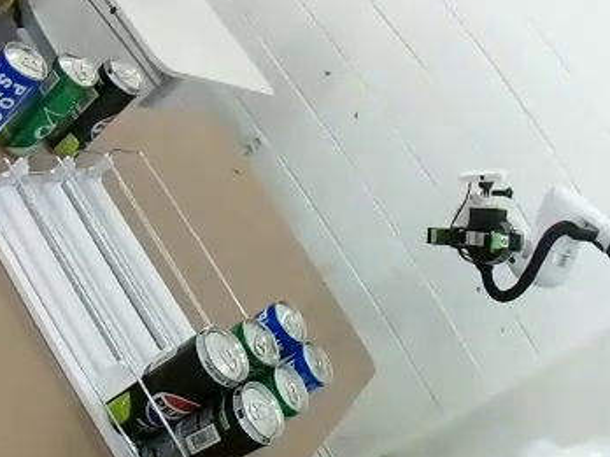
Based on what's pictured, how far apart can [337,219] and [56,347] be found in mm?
1688

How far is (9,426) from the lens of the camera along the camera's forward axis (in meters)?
0.465

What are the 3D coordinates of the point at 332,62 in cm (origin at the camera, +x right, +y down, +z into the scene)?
(10.4, -57.3, 214.7)

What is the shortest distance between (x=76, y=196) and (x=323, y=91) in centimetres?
156.0

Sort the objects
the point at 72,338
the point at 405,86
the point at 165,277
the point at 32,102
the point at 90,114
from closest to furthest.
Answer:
1. the point at 72,338
2. the point at 32,102
3. the point at 90,114
4. the point at 165,277
5. the point at 405,86

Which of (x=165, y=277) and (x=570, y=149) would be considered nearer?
(x=165, y=277)

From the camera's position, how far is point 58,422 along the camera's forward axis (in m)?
0.511

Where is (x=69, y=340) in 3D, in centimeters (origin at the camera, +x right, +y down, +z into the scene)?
(-22.4, 10.5, 57.0)

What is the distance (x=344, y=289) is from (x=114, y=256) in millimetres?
1558

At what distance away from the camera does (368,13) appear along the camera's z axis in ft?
6.851

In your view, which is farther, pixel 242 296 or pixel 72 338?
pixel 242 296

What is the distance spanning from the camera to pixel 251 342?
22.68 inches

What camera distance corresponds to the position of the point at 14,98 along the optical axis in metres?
0.565

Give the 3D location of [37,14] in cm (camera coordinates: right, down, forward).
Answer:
(-110.5, -94.8, 246.0)

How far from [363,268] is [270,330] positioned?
154.7 centimetres

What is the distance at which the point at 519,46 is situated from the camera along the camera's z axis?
6.350 ft

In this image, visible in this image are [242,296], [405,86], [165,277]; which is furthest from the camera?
[405,86]

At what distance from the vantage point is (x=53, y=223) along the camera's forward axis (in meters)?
0.648

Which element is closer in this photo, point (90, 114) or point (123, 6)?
point (90, 114)

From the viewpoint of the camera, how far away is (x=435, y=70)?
2.036m

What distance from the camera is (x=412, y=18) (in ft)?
6.702

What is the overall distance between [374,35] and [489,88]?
422 mm

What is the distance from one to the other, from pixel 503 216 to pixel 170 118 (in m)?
0.573
